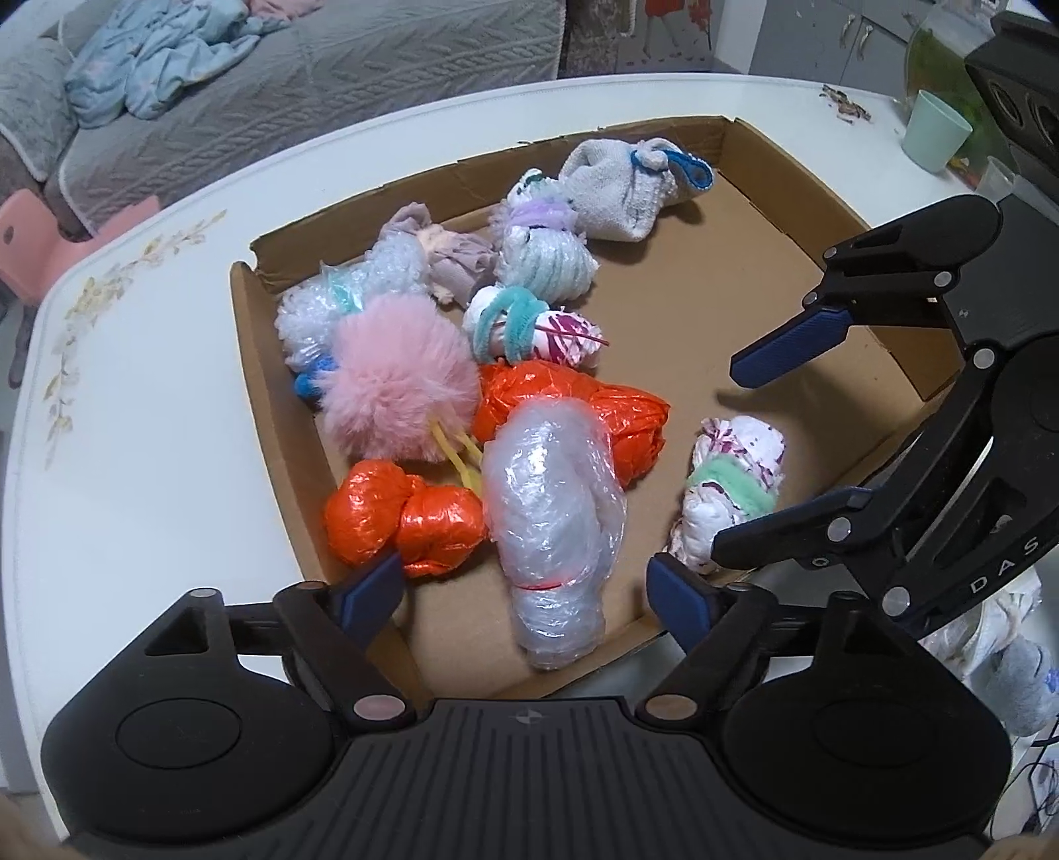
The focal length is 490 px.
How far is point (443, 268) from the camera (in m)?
0.218
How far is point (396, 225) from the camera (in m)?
0.216
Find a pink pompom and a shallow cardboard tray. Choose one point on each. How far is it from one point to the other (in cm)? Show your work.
Pink pompom: at (400, 377), depth: about 16.6 cm
Shallow cardboard tray: at (760, 278), depth: about 25.4 cm
Gap across the image: about 19.6 cm
Depth gap = 25.4 - 16.6 = 8.8 cm
Total distance = sqrt(gap across the image^2 + depth gap^2) = sqrt(19.6^2 + 8.8^2) = 21.5 cm
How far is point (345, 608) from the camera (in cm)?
9.9
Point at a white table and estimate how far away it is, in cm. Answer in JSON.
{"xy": [133, 430], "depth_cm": 21.4}
